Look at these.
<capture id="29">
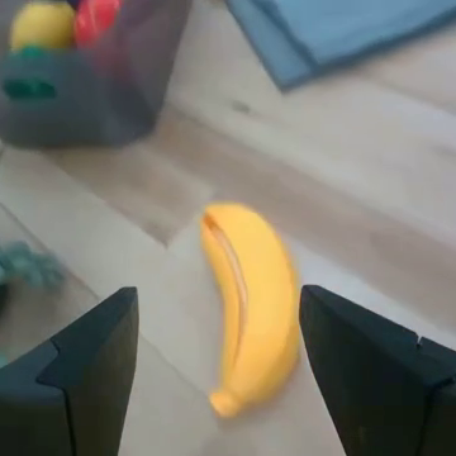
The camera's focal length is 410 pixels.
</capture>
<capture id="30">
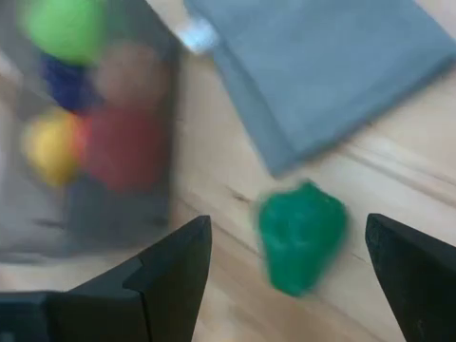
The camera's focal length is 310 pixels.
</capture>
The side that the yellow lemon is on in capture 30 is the left.
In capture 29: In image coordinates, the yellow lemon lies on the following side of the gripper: left.
